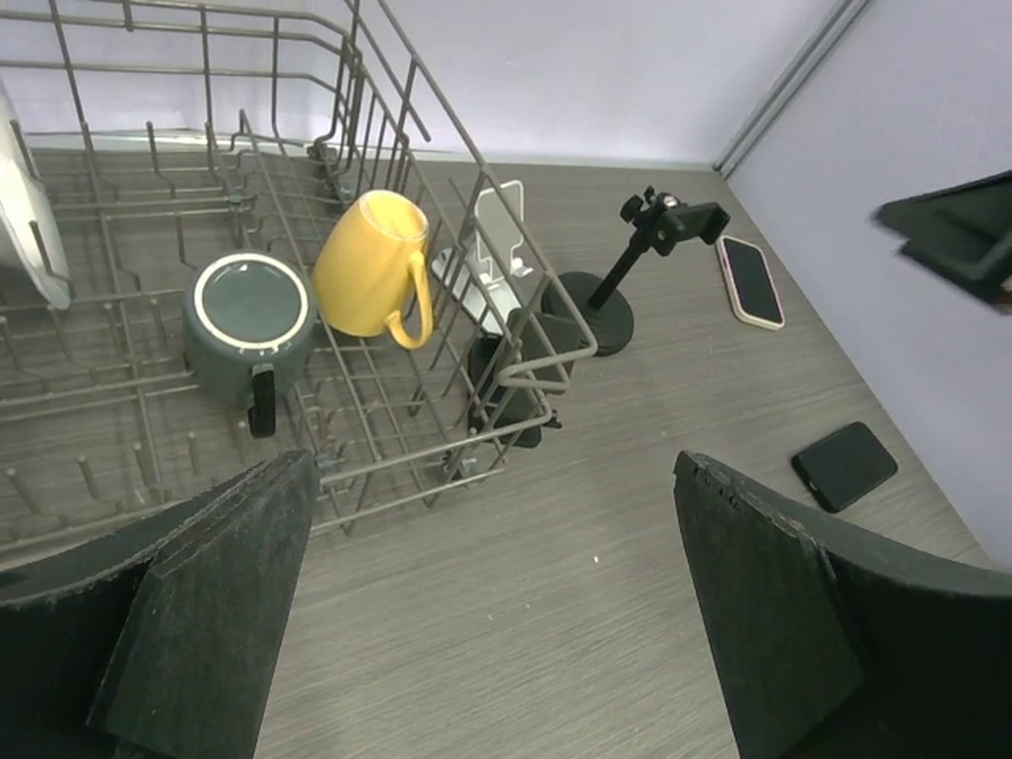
To grasp the grey mug near (x=247, y=310), what opening width is needed, in mm? Roughly is fine. Leave out the unit. 84
How far is the yellow mug near (x=372, y=261) located from the grey mug near (x=247, y=310), in mm? Roughly is fine. Leave out the unit. 102
Give an estimate of the distance between the table near (x=492, y=524) and the white-rimmed phone near (x=751, y=280). Measure in mm. Roughly is fine. Leave out the unit. 543
